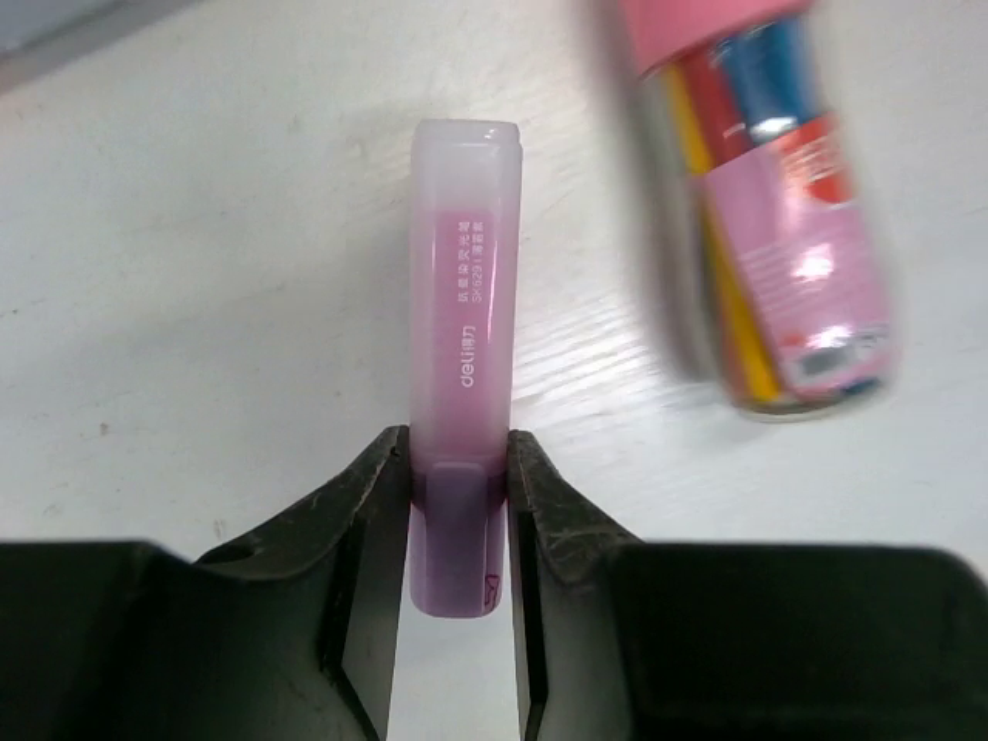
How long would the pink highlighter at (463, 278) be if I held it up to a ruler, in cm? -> 11.4
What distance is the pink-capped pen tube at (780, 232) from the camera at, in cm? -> 14.3
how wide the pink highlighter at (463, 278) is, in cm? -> 2.3
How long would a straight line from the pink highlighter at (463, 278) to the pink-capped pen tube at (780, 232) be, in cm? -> 7.7
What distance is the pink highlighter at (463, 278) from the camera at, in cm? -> 13.0
